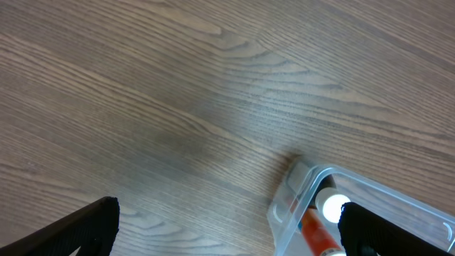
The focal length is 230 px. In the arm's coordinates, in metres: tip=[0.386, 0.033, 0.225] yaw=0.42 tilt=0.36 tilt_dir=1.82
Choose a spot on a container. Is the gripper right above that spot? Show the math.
Container: pixel (413, 215)
Where the gripper would land: (217, 135)
Gap right in the image ~ 0.304 m
Gap up in the image ~ -0.127 m
Image right, in the arm's axes = (cos(yaw), sin(yaw)) = (cos(0.42), sin(0.42)) = (0.913, 0.408)
Image up, in the arm's axes = (-sin(yaw), cos(yaw)) = (-0.408, 0.913)
Move = gap right * image right + gap up * image up = 0.304 * (0.913, 0.408) + (-0.127) * (-0.408, 0.913) = (0.329, 0.008) m
Goal = tip + move = (0.386, 0.033) + (0.329, 0.008) = (0.715, 0.041) m
Length of the move = sqrt(0.329**2 + 0.008**2) = 0.329 m
Lined up (within 0.02 m)? 0.329 >= 0.02, so no
